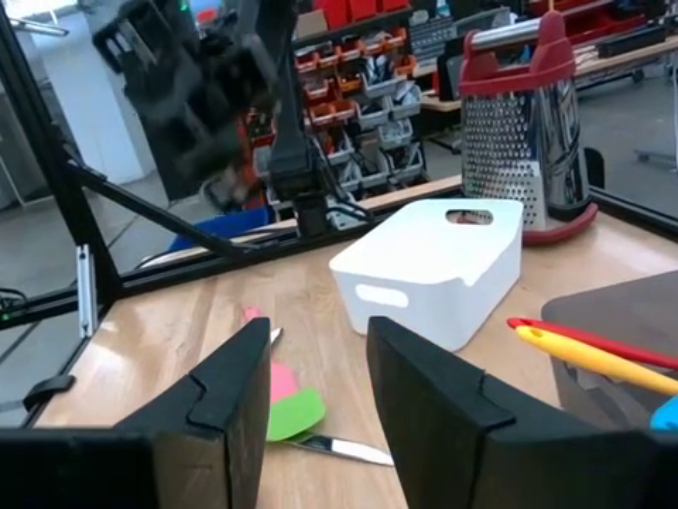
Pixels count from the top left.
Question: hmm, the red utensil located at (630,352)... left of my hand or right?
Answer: Right.

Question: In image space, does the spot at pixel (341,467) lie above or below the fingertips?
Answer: Below.

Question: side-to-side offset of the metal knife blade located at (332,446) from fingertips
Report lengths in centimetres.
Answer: Right by 3.6 centimetres.

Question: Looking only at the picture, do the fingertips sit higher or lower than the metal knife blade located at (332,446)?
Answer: Higher.

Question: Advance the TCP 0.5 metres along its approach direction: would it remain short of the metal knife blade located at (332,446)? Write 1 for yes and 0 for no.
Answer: 0

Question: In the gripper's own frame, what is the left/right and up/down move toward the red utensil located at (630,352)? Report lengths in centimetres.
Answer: Right by 19.9 centimetres and down by 9.0 centimetres.

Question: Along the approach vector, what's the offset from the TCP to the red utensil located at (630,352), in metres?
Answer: About 0.133 metres.

